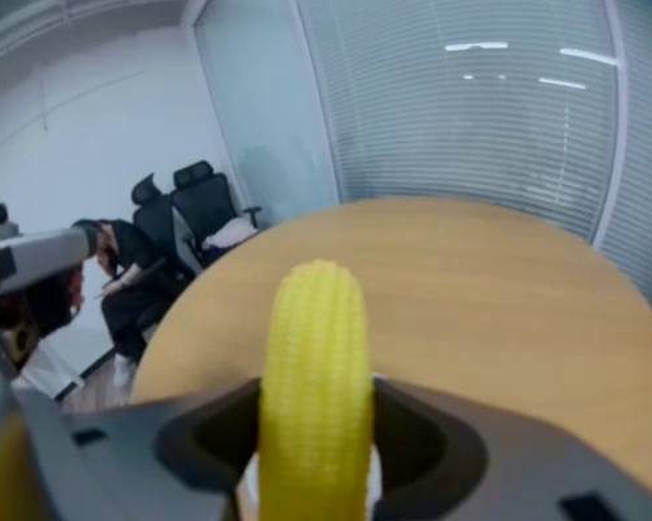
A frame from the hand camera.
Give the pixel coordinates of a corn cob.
316,387
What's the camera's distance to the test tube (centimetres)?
can't see any test tube
